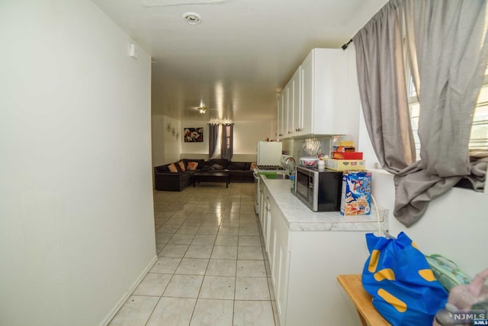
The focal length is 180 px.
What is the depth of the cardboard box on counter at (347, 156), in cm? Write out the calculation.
Endpoints: (331, 155), (363, 155)
Physical size ~ 22.4 cm
Size in pixels = 363 - 331 = 32 px
Depth = focal length * physical size / size in pixels = 180 * 22.4 / 32 = 126.0 cm
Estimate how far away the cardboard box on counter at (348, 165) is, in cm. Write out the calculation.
Endpoints: (325, 164), (365, 165)
Physical size ~ 27.9 cm
Size in pixels = sqrt((365 - 325)**2 + (165 - 164)**2) = 40 px
Depth = focal length * physical size / size in pixels = 180 * 27.9 / 40 = 125.5 cm
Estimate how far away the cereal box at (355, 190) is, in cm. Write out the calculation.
Endpoints: (356, 171), (355, 215)
Physical size ~ 30.0 cm
Size in pixels = sqrt((356 - 355)**2 + (215 - 171)**2) = 44 px
Depth = focal length * physical size / size in pixels = 180 * 30.0 / 44 = 122.7 cm
